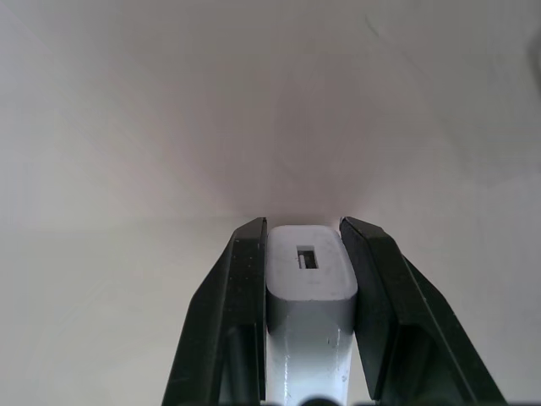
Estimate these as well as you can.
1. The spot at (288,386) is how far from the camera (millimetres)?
84 mm.
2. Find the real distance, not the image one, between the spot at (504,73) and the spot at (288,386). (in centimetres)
10.6 cm.
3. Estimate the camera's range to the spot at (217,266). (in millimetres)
75 mm.
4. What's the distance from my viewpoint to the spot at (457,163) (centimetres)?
10.2 cm.
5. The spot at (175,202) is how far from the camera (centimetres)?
10.6 cm.
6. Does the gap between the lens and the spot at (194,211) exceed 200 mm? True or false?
False.
